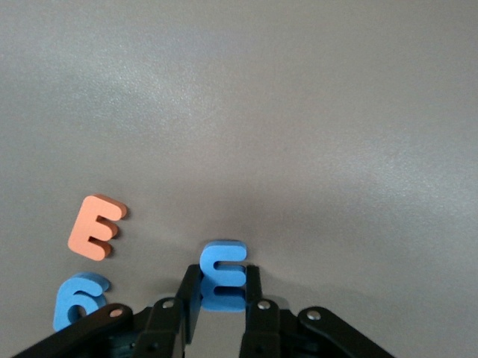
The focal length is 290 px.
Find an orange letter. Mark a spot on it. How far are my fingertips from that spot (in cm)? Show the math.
Where the fingertips would meet: at (223, 291), depth ≈ 16.4 cm
Orange letter: at (92, 231), depth ≈ 14.9 cm
Forward = object depth - fingertip depth = 14.9 - 16.4 = -1.5 cm
Right of the fingertips ≈ -6.7 cm
Down from the fingertips ≈ -3.7 cm
Straight-line distance = √(forward² + right² + down²) = √((-1.5)² + (-6.7)² + (-3.7)²) = 7.8 cm
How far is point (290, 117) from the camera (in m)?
0.15
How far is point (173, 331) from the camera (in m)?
0.09
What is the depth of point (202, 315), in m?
0.16
